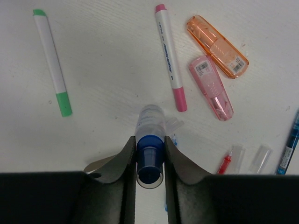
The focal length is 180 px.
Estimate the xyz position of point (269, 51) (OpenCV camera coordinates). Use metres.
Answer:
(0.137, -0.075, 0.214)

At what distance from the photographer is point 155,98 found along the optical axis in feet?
0.754

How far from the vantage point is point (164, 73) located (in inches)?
8.72

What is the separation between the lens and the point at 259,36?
210 millimetres

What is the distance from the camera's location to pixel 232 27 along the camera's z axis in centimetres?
20.7

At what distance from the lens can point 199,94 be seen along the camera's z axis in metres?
0.229

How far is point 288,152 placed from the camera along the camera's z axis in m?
0.245

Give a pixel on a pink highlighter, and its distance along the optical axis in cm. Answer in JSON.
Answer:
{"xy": [211, 87], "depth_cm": 21.3}

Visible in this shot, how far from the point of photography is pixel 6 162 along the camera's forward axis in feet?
0.837

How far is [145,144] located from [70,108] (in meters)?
0.144

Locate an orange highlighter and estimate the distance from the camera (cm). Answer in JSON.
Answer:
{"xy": [218, 46], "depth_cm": 20.1}

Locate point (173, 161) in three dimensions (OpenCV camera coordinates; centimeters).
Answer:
(1.1, 2.4, 9.7)

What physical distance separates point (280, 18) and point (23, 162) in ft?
1.221

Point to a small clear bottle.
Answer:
(153,119)

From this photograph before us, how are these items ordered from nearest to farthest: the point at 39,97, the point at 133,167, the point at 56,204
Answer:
the point at 56,204, the point at 133,167, the point at 39,97

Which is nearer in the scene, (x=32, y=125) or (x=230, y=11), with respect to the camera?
(x=230, y=11)

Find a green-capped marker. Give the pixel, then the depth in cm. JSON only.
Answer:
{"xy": [51, 61], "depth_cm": 21.3}

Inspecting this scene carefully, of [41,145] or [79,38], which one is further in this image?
[41,145]

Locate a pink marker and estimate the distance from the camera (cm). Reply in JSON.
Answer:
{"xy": [170, 56], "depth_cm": 21.0}

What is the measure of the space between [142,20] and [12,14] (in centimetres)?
14.5

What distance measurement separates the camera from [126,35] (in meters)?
0.209

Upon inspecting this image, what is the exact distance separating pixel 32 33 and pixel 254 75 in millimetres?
266
